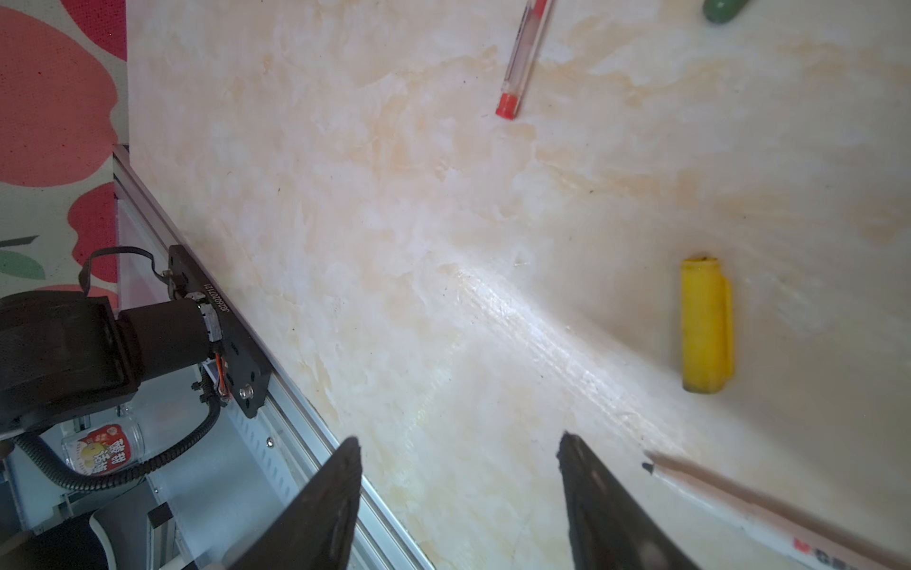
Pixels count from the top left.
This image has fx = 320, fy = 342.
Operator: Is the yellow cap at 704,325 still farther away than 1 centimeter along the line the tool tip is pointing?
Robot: Yes
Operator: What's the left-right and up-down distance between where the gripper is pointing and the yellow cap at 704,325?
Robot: Right by 8.1 centimeters; up by 2.7 centimeters
